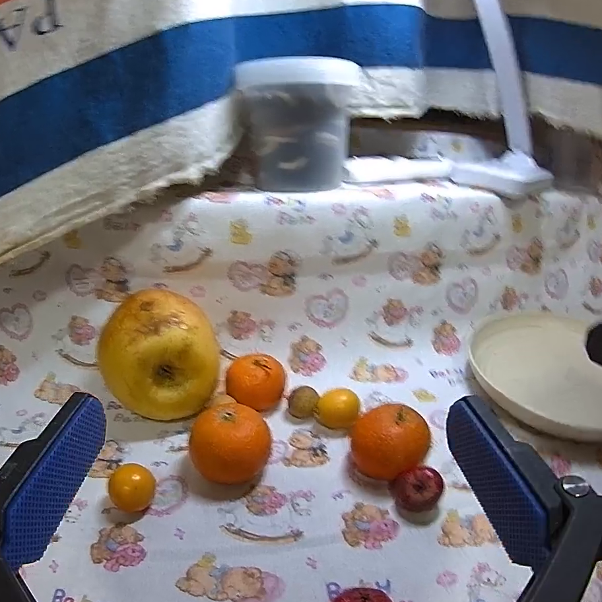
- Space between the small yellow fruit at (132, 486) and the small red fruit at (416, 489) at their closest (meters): 0.131
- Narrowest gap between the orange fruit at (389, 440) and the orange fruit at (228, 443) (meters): 0.047
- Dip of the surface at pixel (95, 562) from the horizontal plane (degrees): 0
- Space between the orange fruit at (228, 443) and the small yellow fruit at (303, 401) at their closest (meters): 0.049
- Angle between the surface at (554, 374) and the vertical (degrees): 87
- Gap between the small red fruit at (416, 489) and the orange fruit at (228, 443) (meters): 0.072
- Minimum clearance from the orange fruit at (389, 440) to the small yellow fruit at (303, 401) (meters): 0.052
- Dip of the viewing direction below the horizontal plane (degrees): 23
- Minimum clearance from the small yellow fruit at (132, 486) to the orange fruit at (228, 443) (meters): 0.024
